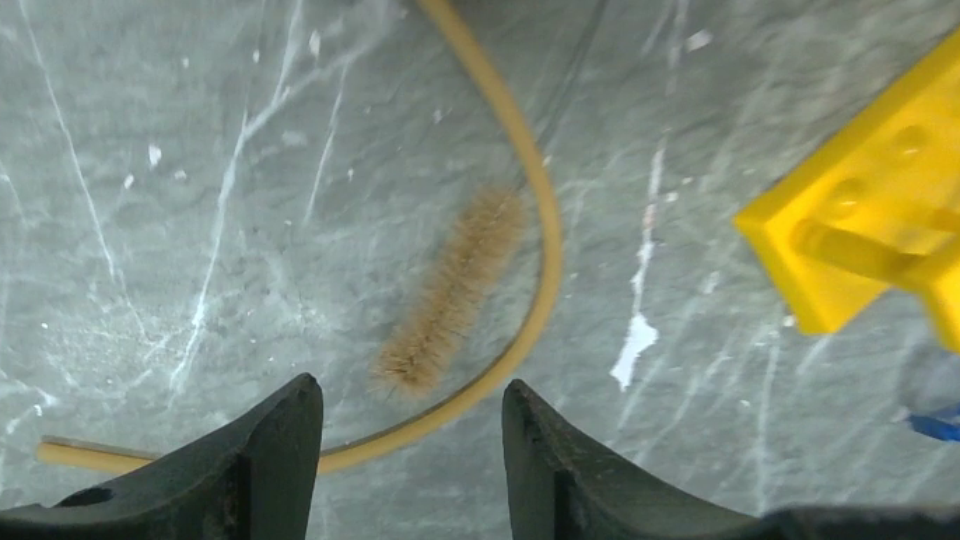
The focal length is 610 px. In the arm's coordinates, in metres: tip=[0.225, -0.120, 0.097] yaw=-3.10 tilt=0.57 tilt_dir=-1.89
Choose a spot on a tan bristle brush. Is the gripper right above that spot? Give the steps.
Tan bristle brush: at (427, 337)
Where the gripper would land: (367, 272)
Gap right in the image ≈ 0.025 m
Gap up in the image ≈ -0.030 m
Image right, in the arm's axes = (cos(yaw), sin(yaw)) = (cos(-3.10), sin(-3.10)) = (-0.999, -0.042)
Image up, in the arm's axes = (-sin(yaw), cos(yaw)) = (0.042, -0.999)
Move = gap right × image right + gap up × image up = 0.025 × (-0.999, -0.042) + (-0.030) × (0.042, -0.999) = (-0.026, 0.029) m
New position = tip + move = (0.225, -0.120) + (-0.026, 0.029) = (0.199, -0.091) m
Length of the move = √((-0.026)² + 0.029²) = 0.039 m
Lined up (within 0.02 m)? 0.039 ≥ 0.02, so no
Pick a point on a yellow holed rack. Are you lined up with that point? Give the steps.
Yellow holed rack: at (897, 211)
Where the gripper would land: (367, 272)
Gap right in the image ≈ 0.229 m
Gap up in the image ≈ 0.021 m
Image right, in the arm's axes = (cos(yaw), sin(yaw)) = (cos(-3.10), sin(-3.10)) = (-0.999, -0.042)
Image up, in the arm's axes = (-sin(yaw), cos(yaw)) = (0.042, -0.999)
Move = gap right × image right + gap up × image up = 0.229 × (-0.999, -0.042) + 0.021 × (0.042, -0.999) = (-0.228, -0.031) m
New position = tip + move = (0.225, -0.120) + (-0.228, -0.031) = (-0.003, -0.151) m
Length of the move = √((-0.228)² + (-0.031)²) = 0.230 m
Lined up (within 0.02 m)? 0.230 ≥ 0.02, so no
